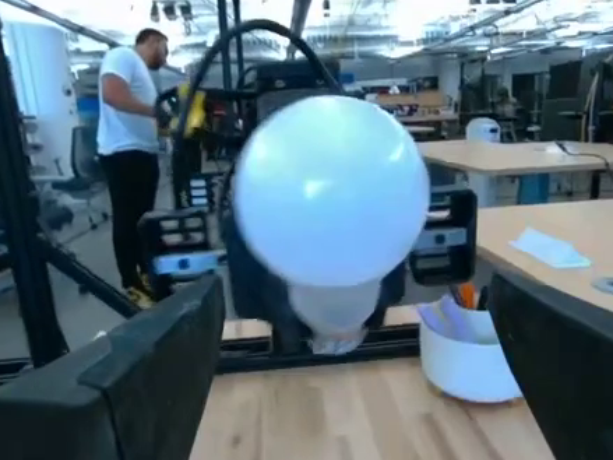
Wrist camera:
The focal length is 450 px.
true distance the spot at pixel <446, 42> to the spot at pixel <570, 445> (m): 6.357
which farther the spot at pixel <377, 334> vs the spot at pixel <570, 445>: spot at pixel <377, 334>
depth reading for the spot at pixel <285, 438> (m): 0.558
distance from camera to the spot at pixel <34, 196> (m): 0.660
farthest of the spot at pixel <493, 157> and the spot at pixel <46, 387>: spot at pixel <493, 157>
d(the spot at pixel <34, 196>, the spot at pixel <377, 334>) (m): 0.584
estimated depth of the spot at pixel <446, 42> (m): 5.686
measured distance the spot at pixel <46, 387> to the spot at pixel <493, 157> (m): 2.958
